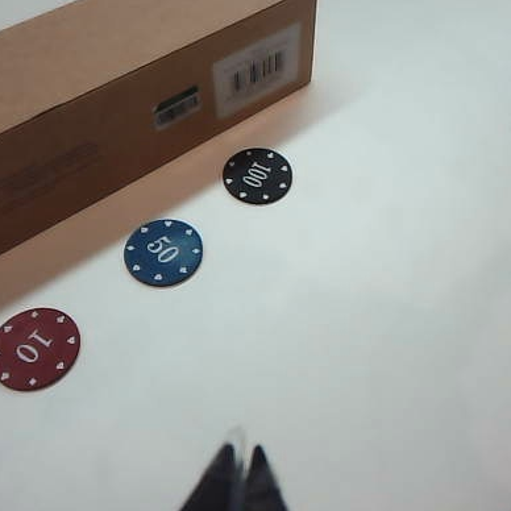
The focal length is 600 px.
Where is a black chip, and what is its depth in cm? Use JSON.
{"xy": [260, 174], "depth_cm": 33.2}
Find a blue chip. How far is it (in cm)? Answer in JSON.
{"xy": [165, 250], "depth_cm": 29.9}
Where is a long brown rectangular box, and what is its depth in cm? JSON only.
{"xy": [65, 98], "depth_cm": 26.5}
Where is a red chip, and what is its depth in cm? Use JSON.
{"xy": [33, 349], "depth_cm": 26.6}
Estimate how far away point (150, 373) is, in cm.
26.5
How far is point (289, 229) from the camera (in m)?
0.31
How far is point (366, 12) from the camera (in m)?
0.42
